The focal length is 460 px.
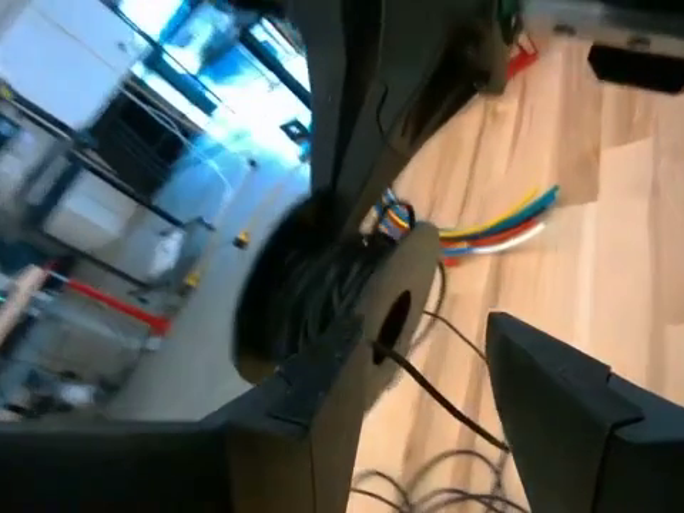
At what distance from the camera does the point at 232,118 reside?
414.2 centimetres

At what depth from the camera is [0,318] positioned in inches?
96.75

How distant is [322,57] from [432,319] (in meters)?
0.291

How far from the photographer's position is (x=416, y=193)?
20.30 inches

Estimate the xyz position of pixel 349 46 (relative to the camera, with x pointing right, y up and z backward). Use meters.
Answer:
(0.003, 0.064, -0.141)

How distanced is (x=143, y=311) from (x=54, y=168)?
0.992m

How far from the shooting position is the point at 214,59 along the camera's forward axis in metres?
2.487

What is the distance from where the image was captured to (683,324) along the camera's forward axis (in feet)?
0.845

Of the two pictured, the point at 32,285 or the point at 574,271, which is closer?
the point at 574,271

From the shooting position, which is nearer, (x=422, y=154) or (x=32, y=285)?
(x=422, y=154)

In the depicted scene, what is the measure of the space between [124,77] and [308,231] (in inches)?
167.91

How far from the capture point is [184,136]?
159.14 inches

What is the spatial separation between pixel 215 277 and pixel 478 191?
101.79 inches

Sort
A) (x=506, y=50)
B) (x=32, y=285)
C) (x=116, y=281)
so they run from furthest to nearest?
(x=116, y=281) → (x=32, y=285) → (x=506, y=50)

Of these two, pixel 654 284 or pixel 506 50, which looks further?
pixel 654 284

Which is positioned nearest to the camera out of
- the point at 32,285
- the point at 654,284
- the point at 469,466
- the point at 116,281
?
the point at 654,284

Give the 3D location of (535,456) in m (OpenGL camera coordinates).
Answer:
(0.033, -0.035, -0.077)

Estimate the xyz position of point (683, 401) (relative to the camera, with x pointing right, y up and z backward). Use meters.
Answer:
(0.189, -0.080, -0.238)

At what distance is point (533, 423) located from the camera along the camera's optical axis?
7.7cm

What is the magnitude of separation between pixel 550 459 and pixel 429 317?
336 mm

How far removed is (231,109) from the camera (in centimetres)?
410.5

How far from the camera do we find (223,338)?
2383mm

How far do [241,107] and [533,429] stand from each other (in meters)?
4.345
